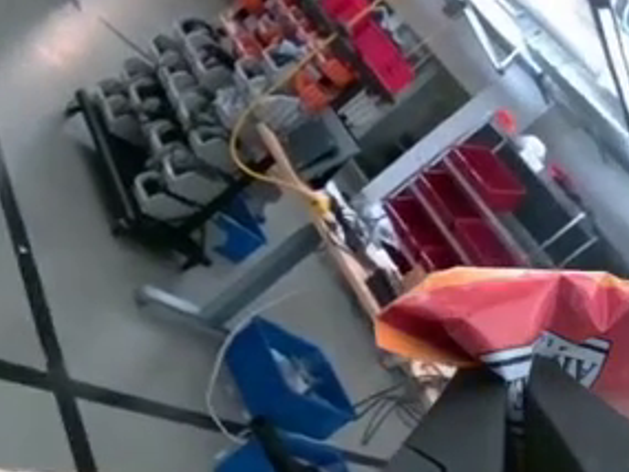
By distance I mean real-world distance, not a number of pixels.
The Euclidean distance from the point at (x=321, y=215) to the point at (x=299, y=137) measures 0.5 meters.
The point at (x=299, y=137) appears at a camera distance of 3.0 meters.
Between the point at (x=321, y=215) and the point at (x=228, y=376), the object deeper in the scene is the point at (x=228, y=376).
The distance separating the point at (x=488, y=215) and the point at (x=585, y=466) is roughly 5.5 meters.
